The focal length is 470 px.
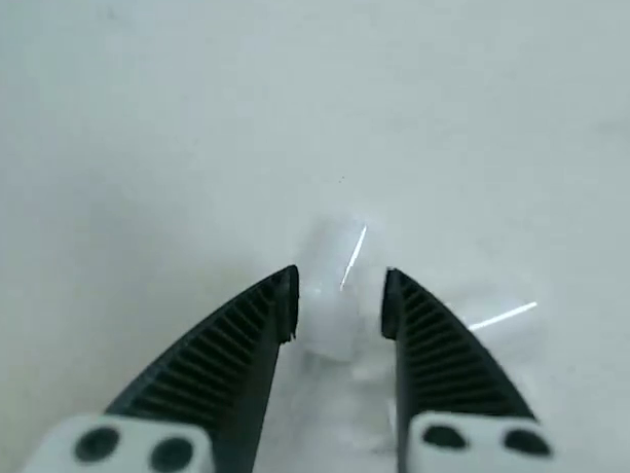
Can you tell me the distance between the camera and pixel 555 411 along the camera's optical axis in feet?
0.511

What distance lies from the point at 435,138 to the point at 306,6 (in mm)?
72

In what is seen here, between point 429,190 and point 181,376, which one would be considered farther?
point 429,190

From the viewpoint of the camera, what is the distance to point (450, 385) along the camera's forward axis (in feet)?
0.307

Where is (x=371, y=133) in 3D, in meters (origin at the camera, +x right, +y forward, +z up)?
(0.021, 0.174, 0.039)

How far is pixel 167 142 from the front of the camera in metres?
0.188

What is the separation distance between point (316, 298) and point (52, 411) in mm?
122

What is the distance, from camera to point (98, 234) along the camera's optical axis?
19.3 centimetres

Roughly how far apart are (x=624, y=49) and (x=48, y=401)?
0.256 meters

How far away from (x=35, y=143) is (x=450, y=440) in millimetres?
202

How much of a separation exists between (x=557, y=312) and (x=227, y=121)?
0.138m

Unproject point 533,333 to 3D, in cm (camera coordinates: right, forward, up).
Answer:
(7.4, 15.8, -3.3)

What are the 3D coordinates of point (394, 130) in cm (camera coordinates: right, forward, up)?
(2.9, 17.2, 3.9)

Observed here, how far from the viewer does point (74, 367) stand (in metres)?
0.193

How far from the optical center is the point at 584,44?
161 mm

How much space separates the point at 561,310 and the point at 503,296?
0.019 meters

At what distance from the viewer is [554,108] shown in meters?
0.162

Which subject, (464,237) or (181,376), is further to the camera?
(464,237)

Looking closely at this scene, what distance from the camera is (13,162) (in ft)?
0.662

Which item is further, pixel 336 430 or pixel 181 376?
pixel 336 430

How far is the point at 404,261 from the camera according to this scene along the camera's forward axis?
16.8 cm
